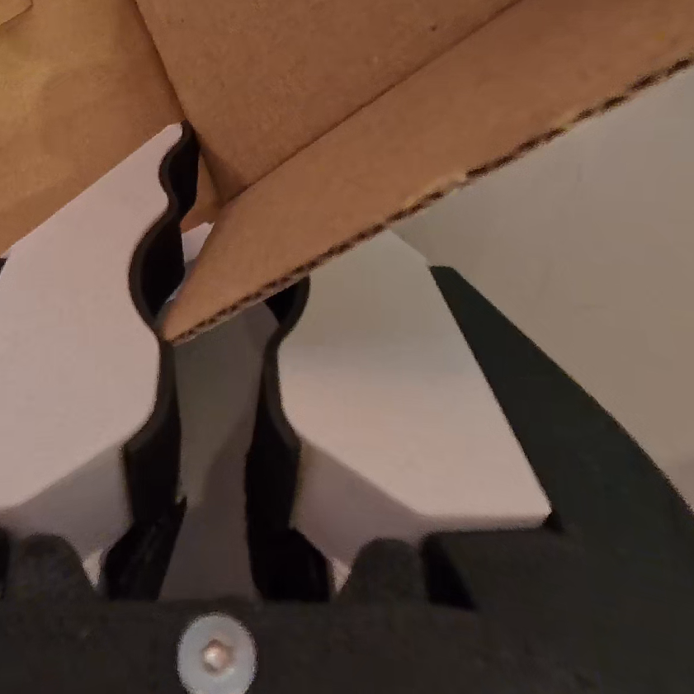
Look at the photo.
Q1. From the camera's point of view, which is nearer: the surface at (472, 87) or the surface at (675, 162)?
1. the surface at (472, 87) 2. the surface at (675, 162)
A1. 1. the surface at (472, 87)

Q2. Quick one: how much further out is the surface at (120, 147) than the surface at (362, 441)?
1. 5 centimeters 2. 2 centimeters 3. 3 centimeters 4. 9 centimeters
A2. 4. 9 centimeters

Q3. Now find how far the surface at (120, 147) is from the surface at (472, 87).
1. 3 centimeters 2. 6 centimeters 3. 13 centimeters
A3. 3. 13 centimeters

Q4. how far the surface at (362, 441) from the surface at (675, 162)
1. 13 centimeters 2. 7 centimeters
A4. 1. 13 centimeters

